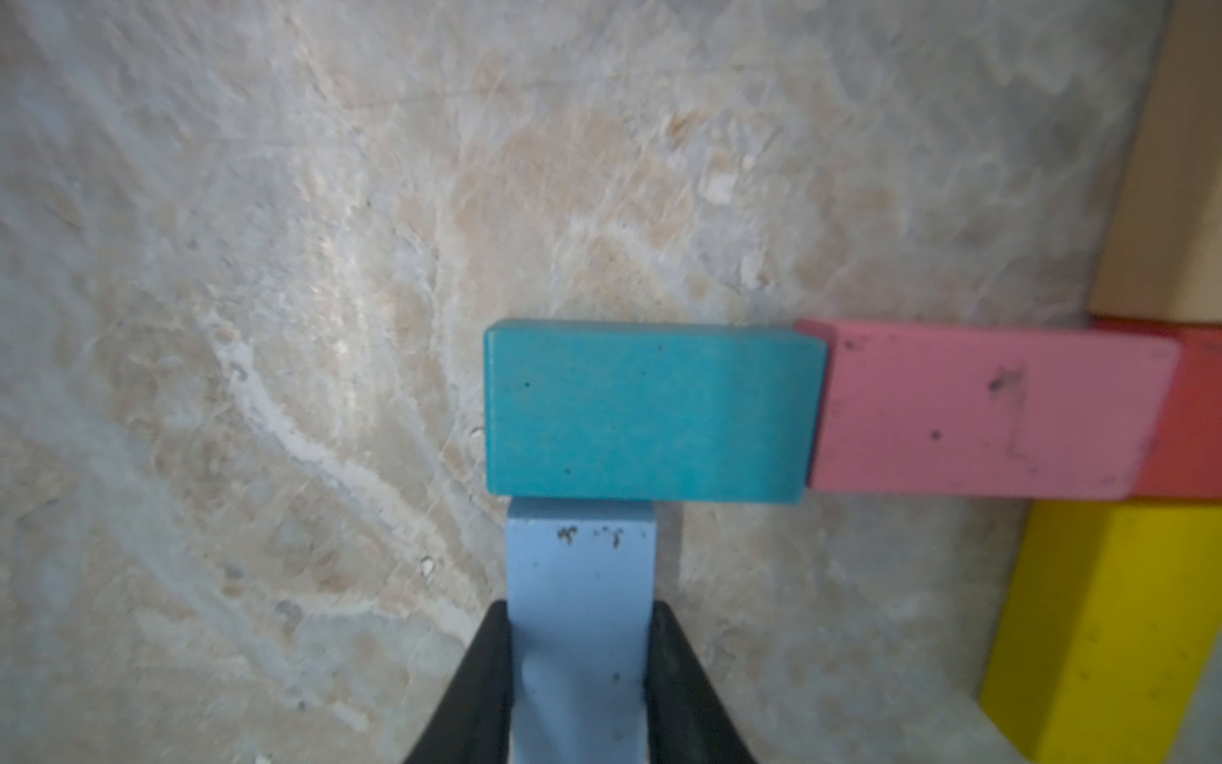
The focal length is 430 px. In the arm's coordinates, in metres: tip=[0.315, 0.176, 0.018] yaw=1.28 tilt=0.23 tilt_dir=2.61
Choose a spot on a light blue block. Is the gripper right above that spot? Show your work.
Light blue block: pixel (581, 575)
Going straight down, the gripper lands at: (587, 625)
Offset right in the image ≈ -0.002 m
Offset up in the image ≈ 0.019 m
Image right, in the arm's axes = (cos(yaw), sin(yaw)) = (cos(1.28), sin(1.28)) = (0.287, 0.958)
Image up, in the arm's axes = (-sin(yaw), cos(yaw)) = (-0.958, 0.287)
Move = offset right * image right + offset up * image up = -0.002 * (0.287, 0.958) + 0.019 * (-0.958, 0.287) = (-0.019, 0.004) m
Target = tip + move = (0.315, 0.176) + (-0.019, 0.004) = (0.296, 0.180) m
Distance to move = sqrt((-0.019)^2 + 0.004^2) = 0.019 m
Lined up (within 0.02 m)? 0.019 < 0.02, so yes
